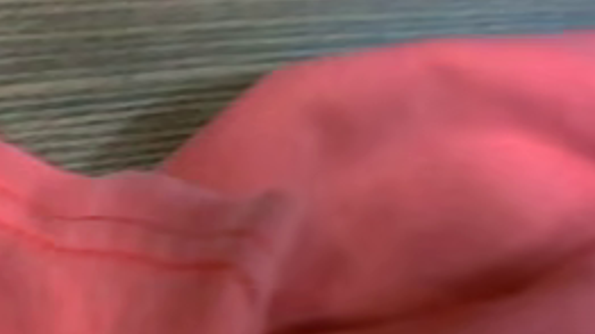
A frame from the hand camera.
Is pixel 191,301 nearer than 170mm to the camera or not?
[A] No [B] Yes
[B] Yes
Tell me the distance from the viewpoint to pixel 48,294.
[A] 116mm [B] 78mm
[A] 116mm
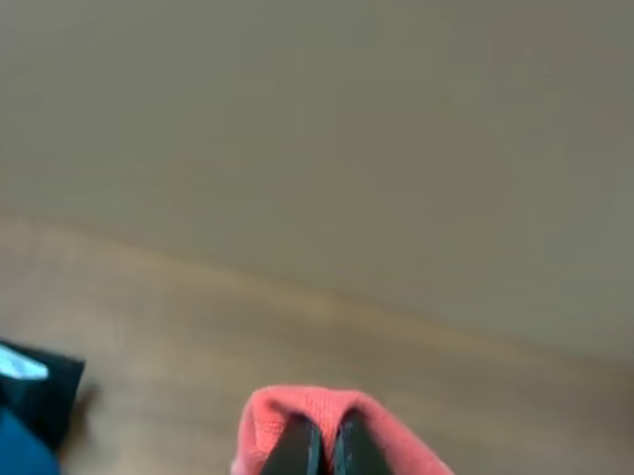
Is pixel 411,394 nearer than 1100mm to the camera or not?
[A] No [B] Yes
[B] Yes
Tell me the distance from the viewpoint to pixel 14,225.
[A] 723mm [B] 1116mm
[A] 723mm
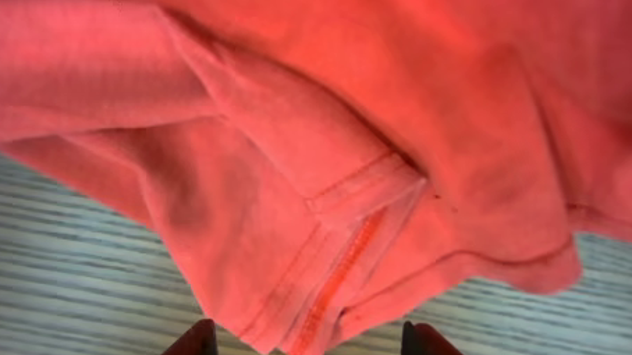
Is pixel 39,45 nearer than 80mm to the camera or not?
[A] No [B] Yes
[A] No
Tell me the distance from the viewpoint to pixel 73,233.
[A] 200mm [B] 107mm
[A] 200mm
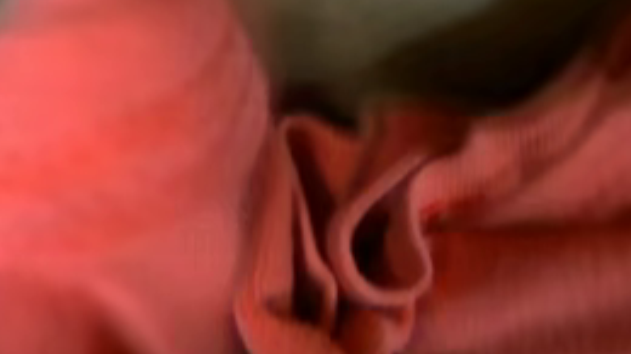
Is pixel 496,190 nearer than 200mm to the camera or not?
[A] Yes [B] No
[A] Yes
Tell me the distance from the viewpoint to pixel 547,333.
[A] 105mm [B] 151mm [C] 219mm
[A] 105mm
